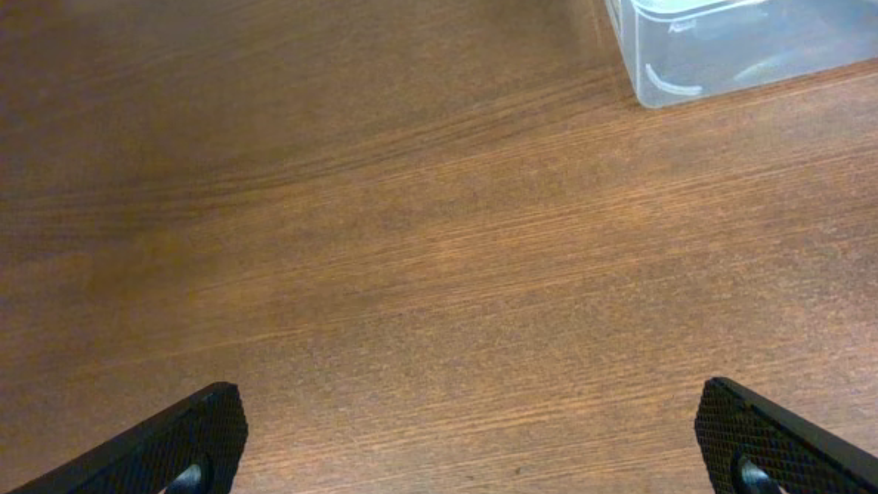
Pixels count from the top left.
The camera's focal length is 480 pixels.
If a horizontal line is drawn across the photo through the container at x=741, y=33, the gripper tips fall below it.
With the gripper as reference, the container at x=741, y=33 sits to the right.
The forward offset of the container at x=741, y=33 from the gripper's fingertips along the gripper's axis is 18 cm.
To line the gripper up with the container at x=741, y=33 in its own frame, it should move 13 cm to the right and 6 cm up.
